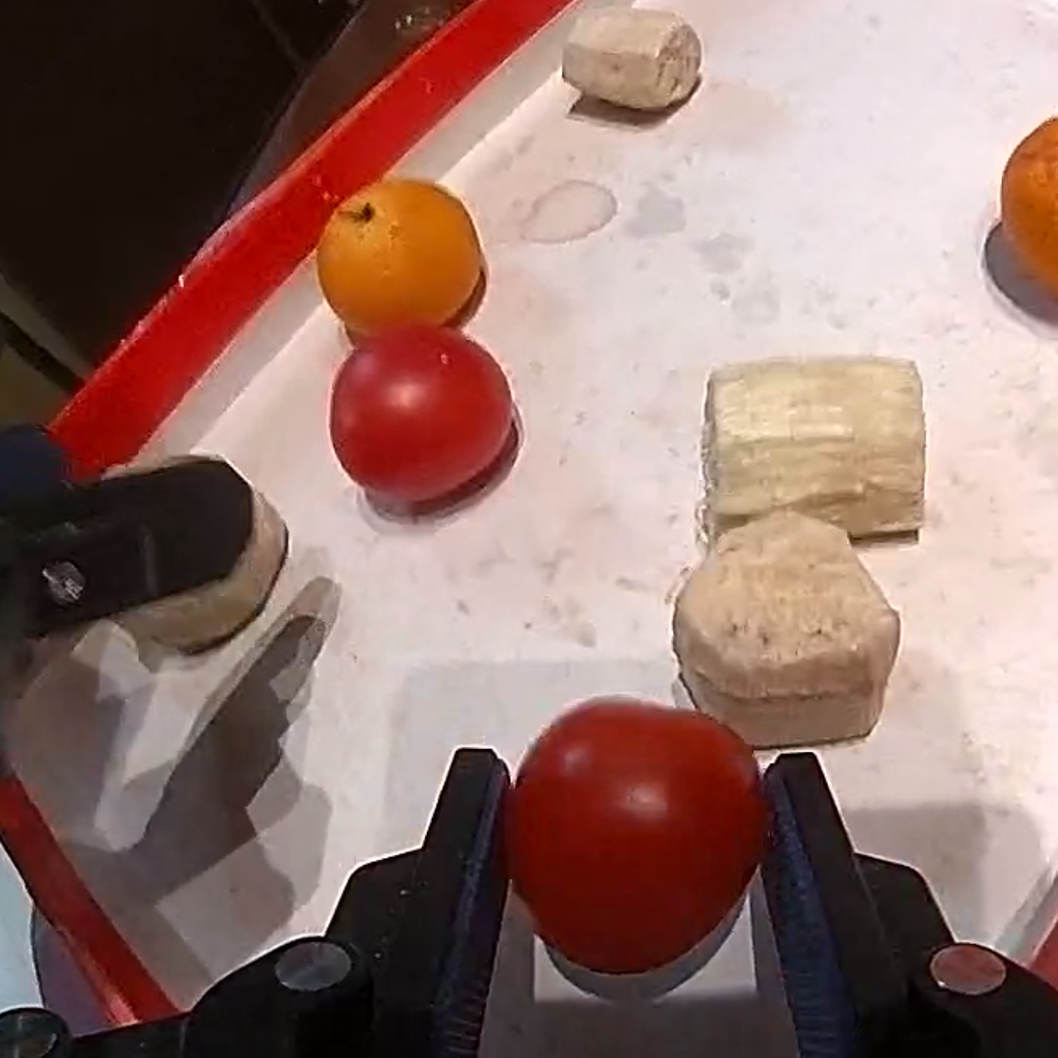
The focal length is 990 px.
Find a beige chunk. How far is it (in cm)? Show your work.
Pixel: (788, 635)
Edge pixels: (675, 647), (895, 614)
Apparent span = √((895 − 675)² + (647 − 614)²) = 222 px
True span ≈ 2.9 cm
Depth = focal length × true span / apparent span = 990 × 2.9 / 222 = 12.9 cm
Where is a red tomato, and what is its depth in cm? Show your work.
Pixel: (636, 817)
Edge pixels: (508, 808), (756, 870)
Apparent span = √((756 − 508)² + (870 − 808)²) = 256 px
True span ≈ 3.0 cm
Depth = focal length × true span / apparent span = 990 × 3.0 / 256 = 11.6 cm
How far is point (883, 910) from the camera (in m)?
0.09
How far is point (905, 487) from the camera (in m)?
0.15
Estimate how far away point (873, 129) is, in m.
0.20
